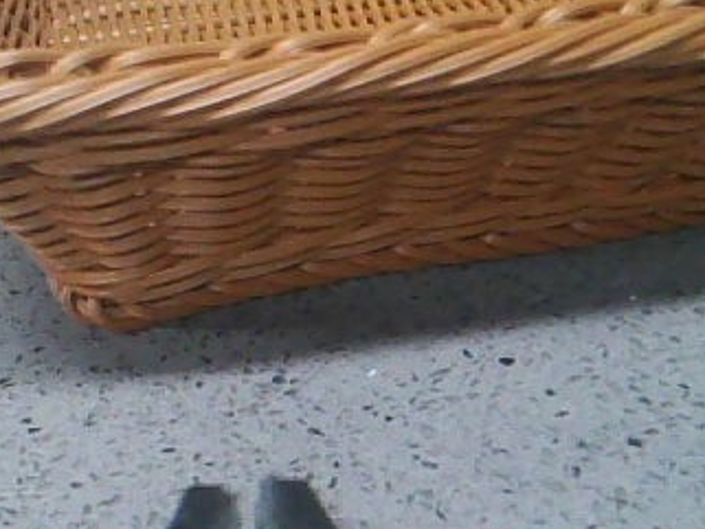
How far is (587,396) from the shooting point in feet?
0.662

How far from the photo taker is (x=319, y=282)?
0.225 m

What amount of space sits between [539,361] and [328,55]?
7.5 centimetres

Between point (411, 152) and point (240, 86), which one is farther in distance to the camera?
point (411, 152)

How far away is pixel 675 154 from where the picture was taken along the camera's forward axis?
217 millimetres

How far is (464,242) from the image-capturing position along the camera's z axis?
8.96 inches

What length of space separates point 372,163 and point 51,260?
6.4 cm

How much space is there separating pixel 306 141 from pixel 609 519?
0.078 meters

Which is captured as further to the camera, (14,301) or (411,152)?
(14,301)

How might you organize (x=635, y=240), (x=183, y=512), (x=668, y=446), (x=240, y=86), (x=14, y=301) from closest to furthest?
(x=183, y=512)
(x=240, y=86)
(x=668, y=446)
(x=14, y=301)
(x=635, y=240)

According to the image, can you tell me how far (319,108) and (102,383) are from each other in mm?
69

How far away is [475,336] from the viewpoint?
8.52 inches

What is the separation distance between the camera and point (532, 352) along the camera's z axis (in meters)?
0.213

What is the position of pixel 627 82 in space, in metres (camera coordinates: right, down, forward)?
(0.046, -0.030, 0.190)

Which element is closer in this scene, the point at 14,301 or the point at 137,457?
the point at 137,457

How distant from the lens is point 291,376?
20.5 centimetres

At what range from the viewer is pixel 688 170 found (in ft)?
0.732

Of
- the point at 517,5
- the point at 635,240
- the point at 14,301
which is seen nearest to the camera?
the point at 14,301

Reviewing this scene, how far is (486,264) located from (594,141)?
1.66 inches

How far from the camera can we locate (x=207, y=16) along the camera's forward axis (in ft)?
1.100

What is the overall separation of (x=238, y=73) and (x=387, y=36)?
0.99 inches

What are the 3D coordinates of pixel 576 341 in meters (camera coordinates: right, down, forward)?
(0.043, 0.015, 0.216)

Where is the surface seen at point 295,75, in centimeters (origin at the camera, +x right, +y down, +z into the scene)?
(-0.9, -2.9, 17.0)
